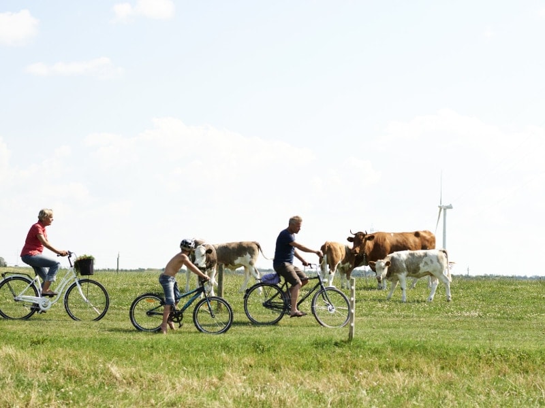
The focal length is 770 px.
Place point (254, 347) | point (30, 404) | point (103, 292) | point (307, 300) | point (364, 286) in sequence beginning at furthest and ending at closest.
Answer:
point (364, 286), point (307, 300), point (103, 292), point (254, 347), point (30, 404)

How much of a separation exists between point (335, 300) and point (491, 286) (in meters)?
17.7

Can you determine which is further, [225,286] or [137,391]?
[225,286]

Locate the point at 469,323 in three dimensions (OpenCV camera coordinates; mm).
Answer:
(5358, 3259, 20969)

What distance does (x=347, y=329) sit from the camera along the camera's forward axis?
1825cm

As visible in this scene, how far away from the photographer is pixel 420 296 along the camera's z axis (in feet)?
94.5

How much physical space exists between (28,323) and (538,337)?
12.3m

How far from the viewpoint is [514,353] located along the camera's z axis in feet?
51.3

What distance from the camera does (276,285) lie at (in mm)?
18141

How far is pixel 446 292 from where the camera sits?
2855cm

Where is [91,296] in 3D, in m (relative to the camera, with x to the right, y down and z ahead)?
(-4.50, 2.30, 19.16)

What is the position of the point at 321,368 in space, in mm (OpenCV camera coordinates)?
(940, 3132, 14641)

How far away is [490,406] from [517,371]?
270 cm

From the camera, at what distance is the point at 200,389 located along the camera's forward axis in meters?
13.0

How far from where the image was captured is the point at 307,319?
1969cm

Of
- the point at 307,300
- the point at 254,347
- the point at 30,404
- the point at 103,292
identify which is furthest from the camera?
the point at 307,300

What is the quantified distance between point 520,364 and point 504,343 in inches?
76.7

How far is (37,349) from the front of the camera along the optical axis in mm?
15258

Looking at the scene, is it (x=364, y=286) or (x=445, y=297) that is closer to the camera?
(x=445, y=297)

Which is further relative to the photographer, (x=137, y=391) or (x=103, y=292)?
(x=103, y=292)

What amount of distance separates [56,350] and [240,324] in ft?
16.8

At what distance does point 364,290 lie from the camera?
103ft

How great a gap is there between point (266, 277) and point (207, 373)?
477 cm
